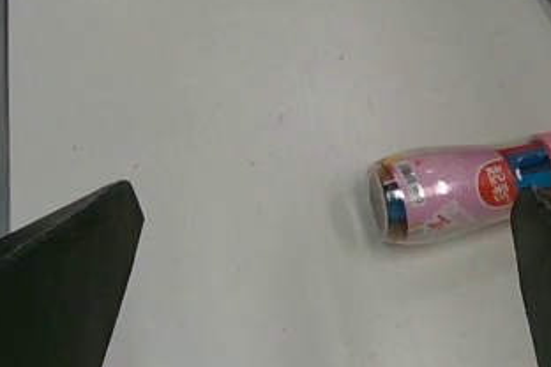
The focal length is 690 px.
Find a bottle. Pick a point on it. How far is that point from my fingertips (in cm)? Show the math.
Where the fingertips would meet: pixel (324, 204), depth ≈ 14.9 cm
Bottle: pixel (430, 194), depth ≈ 34.4 cm
Forward = object depth − fingertip depth = 34.4 − 14.9 = 19.5 cm
Right of the fingertips ≈ 4.4 cm
Down from the fingertips ≈ 1.7 cm
Total distance = √(forward² + right² + down²) = √(19.5² + 4.4² + 1.7²) = 20.1 cm
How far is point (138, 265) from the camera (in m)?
0.36
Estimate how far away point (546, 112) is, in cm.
42.0
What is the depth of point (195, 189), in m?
0.39
